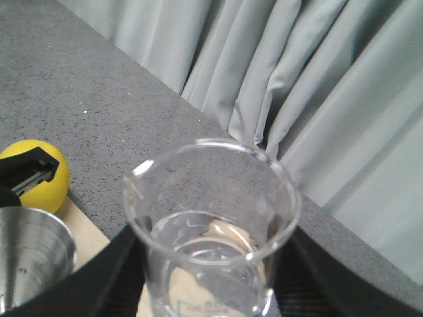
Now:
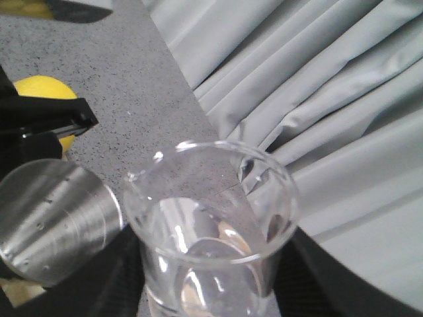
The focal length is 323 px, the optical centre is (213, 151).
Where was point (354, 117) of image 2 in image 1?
[333, 51]
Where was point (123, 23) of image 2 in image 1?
[91, 63]
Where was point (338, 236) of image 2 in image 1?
[372, 171]
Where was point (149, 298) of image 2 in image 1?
moved
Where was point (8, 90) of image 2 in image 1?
moved
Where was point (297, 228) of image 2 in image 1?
on the gripper
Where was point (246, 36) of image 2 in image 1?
[204, 22]
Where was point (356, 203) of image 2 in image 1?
[375, 131]
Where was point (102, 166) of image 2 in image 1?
[113, 197]
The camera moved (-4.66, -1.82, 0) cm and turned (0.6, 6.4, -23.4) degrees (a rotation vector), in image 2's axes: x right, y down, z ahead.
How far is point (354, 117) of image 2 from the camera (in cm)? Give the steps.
Match in image 1: (333, 51)
Lens distortion: small
Corrected for the turn = (333, 51) rotated by (-0.6, -6.4, 23.4) degrees = (322, 105)
Disparity in x = 322 - 354 = -32 px
Pixels from centre = 322 - 213 = 109 px
Depth = (focal length * move right - pixels from centre * move ahead) / disparity = (323 * (-4.66) - 109 * 0) / (-32) = (-1505.18 - 0) / (-32) = -1505.18 / (-32) = 47.0 cm
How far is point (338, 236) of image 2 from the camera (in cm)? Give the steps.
Match in image 1: (372, 171)
Lens distortion: small
Corrected for the turn = (372, 171) rotated by (-0.6, -6.4, 23.4) degrees = (310, 225)
Disparity in x = 310 - 338 = -28 px
Pixels from centre = 310 - 213 = 97 px
Depth = (focal length * move right - pixels from centre * move ahead) / disparity = (323 * (-4.66) - 97 * 0) / (-28) = (-1505.18 - 0) / (-28) = -1505.18 / (-28) = 53.8 cm
